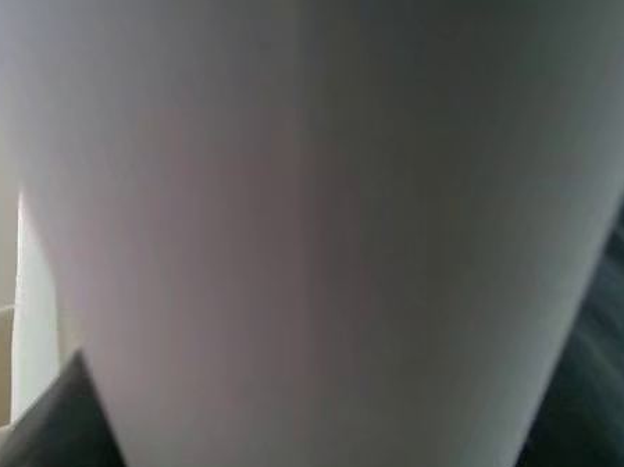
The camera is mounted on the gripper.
pixel <412, 248> depth from viewpoint	5.0 cm
Distance (pixel <412, 248>, pixel <257, 323>)	1.6 cm
Euclidean distance pixel <234, 159> to pixel <509, 92>	2.3 cm
pixel <459, 287> z distance from camera	5.3 cm
range to pixel <510, 92>	4.7 cm
camera depth of pixel <257, 323>	5.3 cm
pixel <107, 60> distance to camera	4.6 cm
distance between pixel <459, 287> and pixel <510, 92>	1.8 cm
